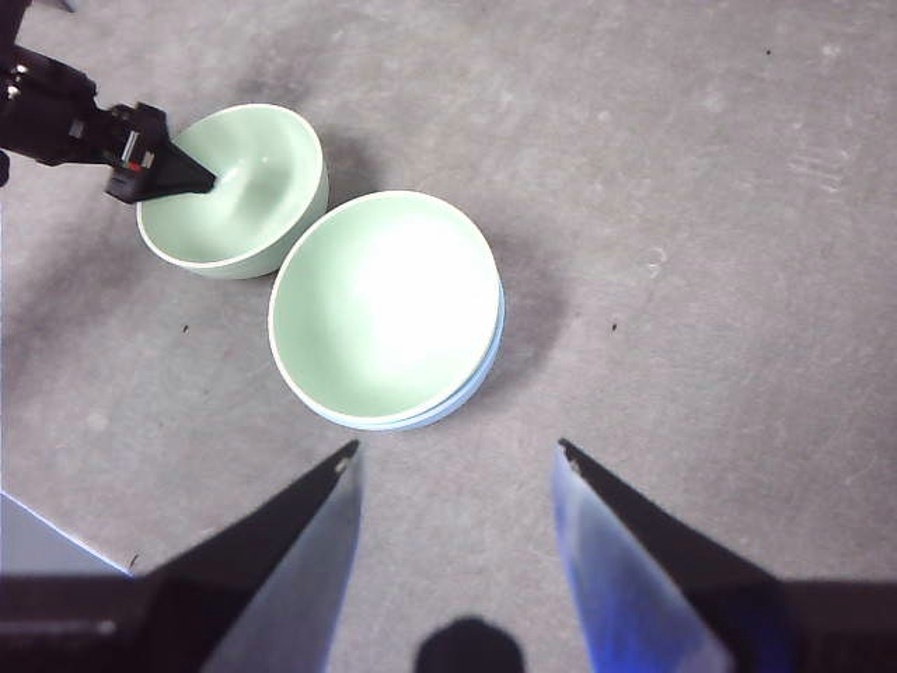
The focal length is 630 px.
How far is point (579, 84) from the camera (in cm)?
47.7
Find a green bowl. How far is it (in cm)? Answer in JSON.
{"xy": [384, 307], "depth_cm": 40.8}
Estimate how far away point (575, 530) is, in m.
0.113
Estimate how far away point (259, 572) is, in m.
0.079
